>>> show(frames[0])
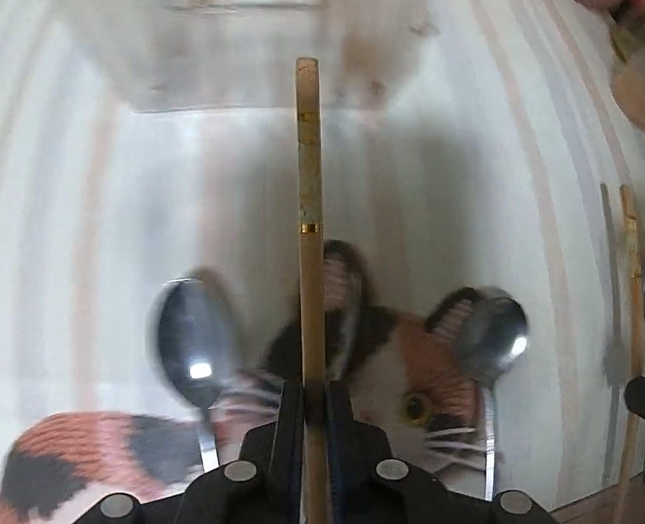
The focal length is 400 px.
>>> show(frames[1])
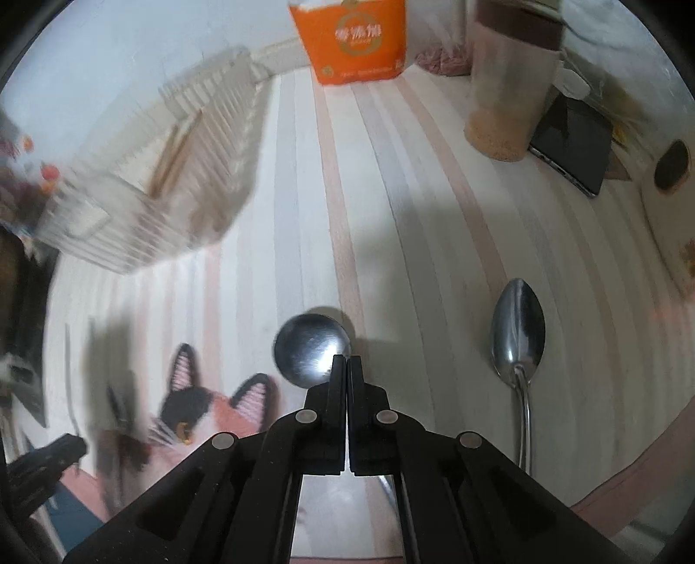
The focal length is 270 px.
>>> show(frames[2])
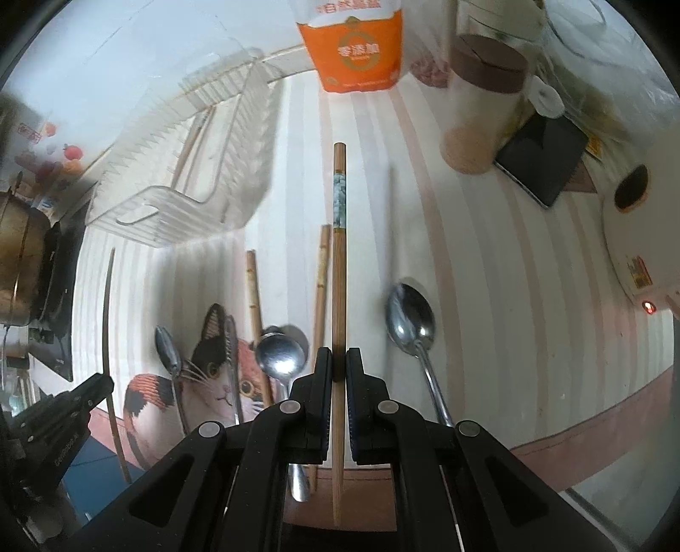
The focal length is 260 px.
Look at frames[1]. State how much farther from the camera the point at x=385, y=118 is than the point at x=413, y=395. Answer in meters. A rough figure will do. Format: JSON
{"answer_m": 0.06}
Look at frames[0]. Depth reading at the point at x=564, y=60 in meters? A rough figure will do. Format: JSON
{"answer_m": 0.24}
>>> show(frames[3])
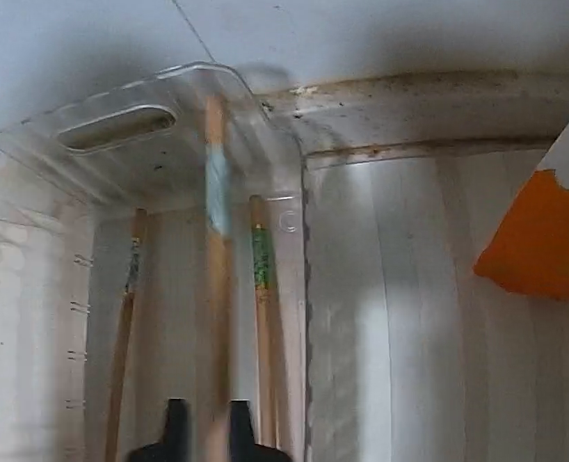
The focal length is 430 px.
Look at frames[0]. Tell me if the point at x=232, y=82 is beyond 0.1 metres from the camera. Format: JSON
{"answer": true}
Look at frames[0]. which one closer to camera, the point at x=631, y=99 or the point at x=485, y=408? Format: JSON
{"answer": "point at x=485, y=408"}
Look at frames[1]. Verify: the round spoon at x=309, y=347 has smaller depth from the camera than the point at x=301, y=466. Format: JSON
{"answer": false}
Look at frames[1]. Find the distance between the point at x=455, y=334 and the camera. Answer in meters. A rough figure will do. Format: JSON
{"answer_m": 0.14}
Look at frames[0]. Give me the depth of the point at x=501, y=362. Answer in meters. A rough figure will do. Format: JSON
{"answer_m": 0.18}
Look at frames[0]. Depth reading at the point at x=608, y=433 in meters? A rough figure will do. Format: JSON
{"answer_m": 0.17}
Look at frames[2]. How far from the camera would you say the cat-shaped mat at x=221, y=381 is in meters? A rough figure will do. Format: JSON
{"answer_m": 0.22}
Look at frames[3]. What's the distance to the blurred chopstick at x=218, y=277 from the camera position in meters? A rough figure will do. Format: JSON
{"answer_m": 0.12}
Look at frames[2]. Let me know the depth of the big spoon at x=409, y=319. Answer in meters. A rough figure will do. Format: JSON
{"answer_m": 0.19}
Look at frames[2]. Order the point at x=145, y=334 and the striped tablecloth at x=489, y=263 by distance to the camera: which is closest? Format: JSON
{"answer": "striped tablecloth at x=489, y=263"}
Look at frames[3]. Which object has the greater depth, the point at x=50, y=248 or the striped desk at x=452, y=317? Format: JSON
{"answer": "point at x=50, y=248"}
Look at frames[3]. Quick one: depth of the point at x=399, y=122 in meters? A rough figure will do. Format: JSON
{"answer_m": 0.19}
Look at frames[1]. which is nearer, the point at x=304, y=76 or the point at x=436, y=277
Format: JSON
{"answer": "point at x=436, y=277"}
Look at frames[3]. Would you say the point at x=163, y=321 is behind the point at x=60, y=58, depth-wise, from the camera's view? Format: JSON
{"answer": true}
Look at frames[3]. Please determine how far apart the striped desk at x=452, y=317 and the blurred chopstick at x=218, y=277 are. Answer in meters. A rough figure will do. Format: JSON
{"answer_m": 0.12}
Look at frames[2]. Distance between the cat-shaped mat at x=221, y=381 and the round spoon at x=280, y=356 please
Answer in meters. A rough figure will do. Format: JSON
{"answer_m": 0.08}
